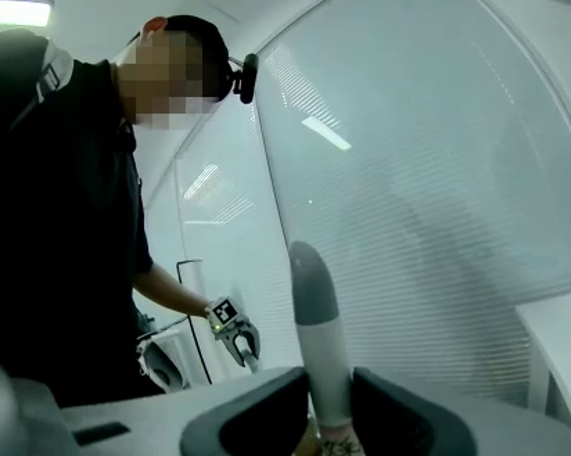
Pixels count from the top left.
Query: How far back from the lens is point <412, 97>? [millimetres] Leave out the unit.
Result: 583
Query: Range to point <488, 386>? [millimetres] Leave out the unit.
Result: 352
Query: need distance point <392, 254> to point <180, 121>
[millimetres] Leave out the unit.
Result: 2060
Query: What distance separates point <273, 380> from point <494, 347>? [millimetres] Leave out the unit.
Result: 756
Query: Looking at this photo, what's the depth of point <180, 121>? [millimetres] Leave out the unit.
Result: 1832
Query: Depth estimate for point <348, 388>, please. [millimetres] Leave out the unit.
Result: 81
Query: How far is point <488, 386> away from point <412, 97>? [millimetres] Leave out the unit.
Result: 1035
Query: What's the camera's distance to point <494, 347>? [millimetres] Leave out the unit.
Result: 368
